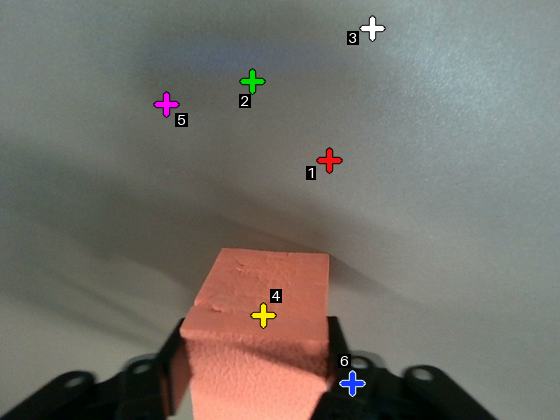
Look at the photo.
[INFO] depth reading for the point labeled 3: 131 mm
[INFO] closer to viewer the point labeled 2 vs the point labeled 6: the point labeled 6
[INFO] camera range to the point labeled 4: 135 mm
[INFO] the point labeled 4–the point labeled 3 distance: 121 mm
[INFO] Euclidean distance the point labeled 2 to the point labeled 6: 121 mm
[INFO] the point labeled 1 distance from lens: 154 mm
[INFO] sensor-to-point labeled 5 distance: 154 mm
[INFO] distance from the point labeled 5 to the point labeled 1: 78 mm
